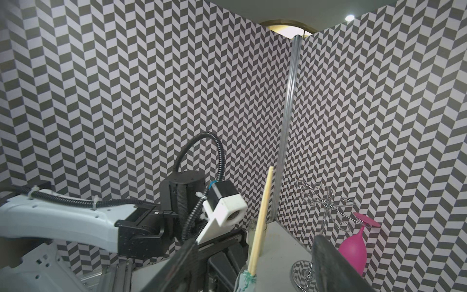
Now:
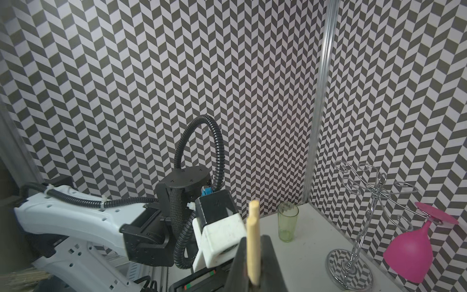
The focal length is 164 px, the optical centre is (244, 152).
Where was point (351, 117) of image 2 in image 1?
[309, 146]
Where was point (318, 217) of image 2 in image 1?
[284, 234]
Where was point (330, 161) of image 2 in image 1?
[294, 182]
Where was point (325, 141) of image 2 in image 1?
[290, 165]
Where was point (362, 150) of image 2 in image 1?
[317, 172]
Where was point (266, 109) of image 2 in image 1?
[245, 135]
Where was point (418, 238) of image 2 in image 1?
[356, 240]
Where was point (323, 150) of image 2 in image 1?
[288, 172]
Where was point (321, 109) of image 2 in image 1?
[288, 139]
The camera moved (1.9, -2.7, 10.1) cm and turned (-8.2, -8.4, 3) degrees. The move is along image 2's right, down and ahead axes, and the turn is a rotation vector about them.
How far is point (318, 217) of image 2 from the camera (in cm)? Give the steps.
In image 1: (284, 234)
Lens distortion: small, but non-square pixels can throw off triangulation
Depth ≈ 83.4 cm
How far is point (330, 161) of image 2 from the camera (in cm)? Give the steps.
In image 1: (294, 182)
Lens distortion: small
Corrected for the turn = (294, 182) rotated by (8.2, 8.4, -3) degrees = (322, 156)
Disparity in x = 322 − 330 = -8 px, too small to triangulate
Depth ≈ 71.6 cm
